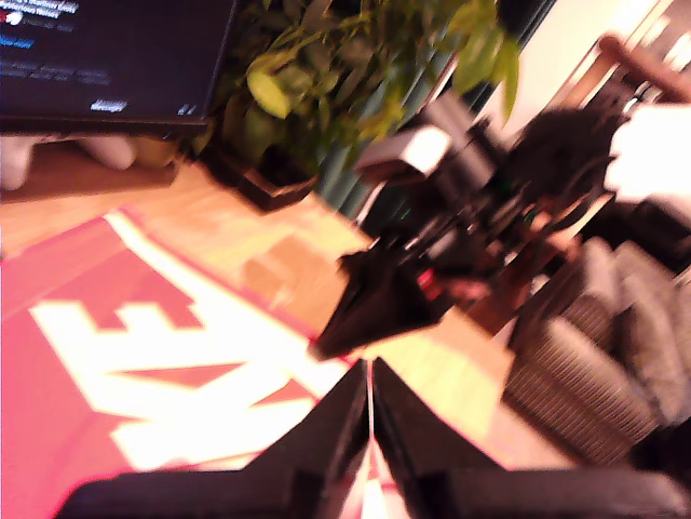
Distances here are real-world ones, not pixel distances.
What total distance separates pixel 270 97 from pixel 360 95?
0.157 meters

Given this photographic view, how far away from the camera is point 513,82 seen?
51.0cm

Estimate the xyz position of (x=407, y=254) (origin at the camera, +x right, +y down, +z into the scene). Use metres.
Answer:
(0.035, -0.010, 0.339)

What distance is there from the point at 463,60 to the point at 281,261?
305mm

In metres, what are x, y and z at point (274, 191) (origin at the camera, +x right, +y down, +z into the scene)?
(-0.110, -0.103, 0.646)

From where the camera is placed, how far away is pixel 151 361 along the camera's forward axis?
1.325ft

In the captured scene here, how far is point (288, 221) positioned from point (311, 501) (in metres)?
0.635

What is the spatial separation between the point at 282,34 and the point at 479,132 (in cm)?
30.2

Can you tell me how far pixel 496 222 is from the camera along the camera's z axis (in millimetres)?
373

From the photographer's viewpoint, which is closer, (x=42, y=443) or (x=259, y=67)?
(x=42, y=443)

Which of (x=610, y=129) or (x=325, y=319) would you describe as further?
(x=325, y=319)

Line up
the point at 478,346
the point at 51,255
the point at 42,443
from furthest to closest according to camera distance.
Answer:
1. the point at 478,346
2. the point at 51,255
3. the point at 42,443

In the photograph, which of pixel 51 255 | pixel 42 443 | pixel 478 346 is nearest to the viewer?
pixel 42 443

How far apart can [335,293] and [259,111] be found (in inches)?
9.16

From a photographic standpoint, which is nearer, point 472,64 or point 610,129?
point 610,129

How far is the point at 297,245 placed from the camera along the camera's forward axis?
0.649 m

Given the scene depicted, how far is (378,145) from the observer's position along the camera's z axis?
34.9 cm

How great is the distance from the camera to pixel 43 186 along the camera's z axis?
0.490 m

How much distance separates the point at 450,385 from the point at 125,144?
0.476 m

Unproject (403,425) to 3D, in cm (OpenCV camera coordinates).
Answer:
(0.9, 3.0, 9.3)

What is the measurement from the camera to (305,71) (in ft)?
1.811

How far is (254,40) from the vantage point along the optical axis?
0.557m

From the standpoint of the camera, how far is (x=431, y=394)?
556mm
